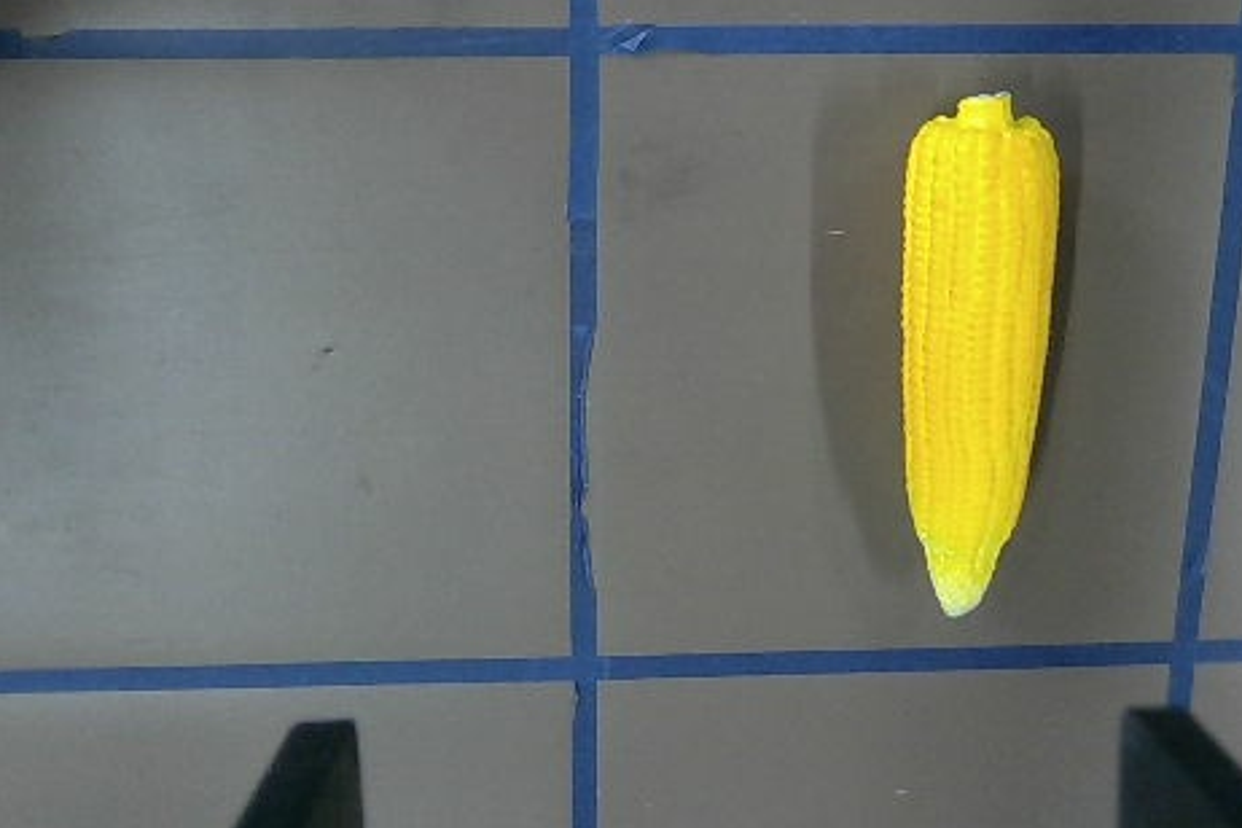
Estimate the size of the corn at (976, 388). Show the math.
True span ≈ 18.7 cm
Edge pixels: (970, 612), (984, 96)
Span in pixels = √((984 - 970)² + (612 - 96)²) = 516 px
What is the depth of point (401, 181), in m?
0.438
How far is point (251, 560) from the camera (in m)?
0.468
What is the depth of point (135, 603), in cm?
47.0
